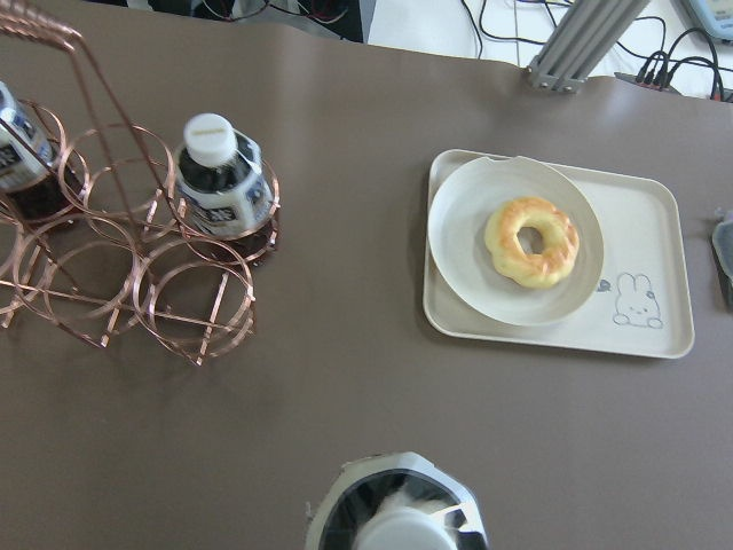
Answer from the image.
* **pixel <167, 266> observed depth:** 521 mm
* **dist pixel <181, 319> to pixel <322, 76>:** 324 mm
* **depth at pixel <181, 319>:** 503 mm
